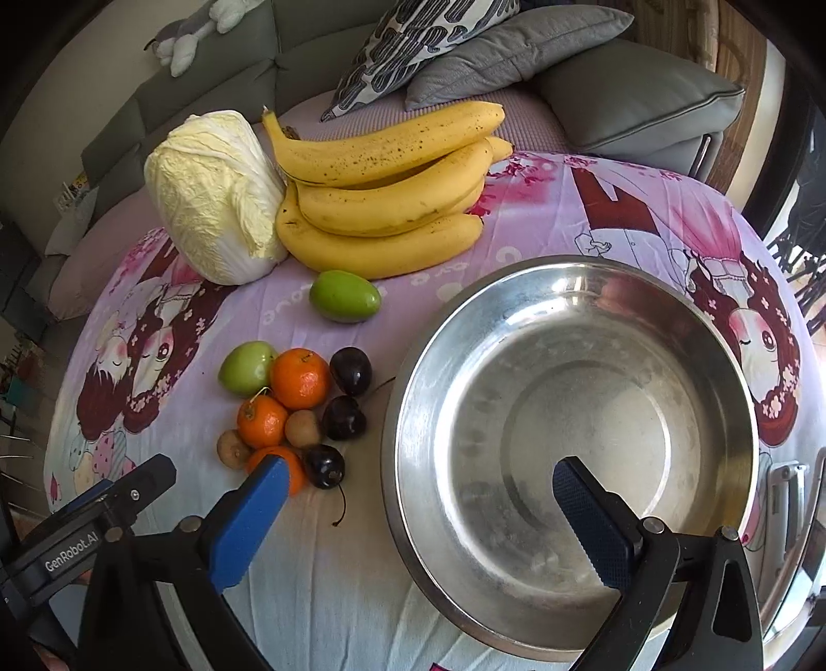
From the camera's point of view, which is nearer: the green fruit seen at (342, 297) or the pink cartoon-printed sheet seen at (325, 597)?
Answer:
the pink cartoon-printed sheet
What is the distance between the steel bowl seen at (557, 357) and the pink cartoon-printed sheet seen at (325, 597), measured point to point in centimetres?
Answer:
21.1 cm
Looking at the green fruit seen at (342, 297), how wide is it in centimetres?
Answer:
3.6 cm
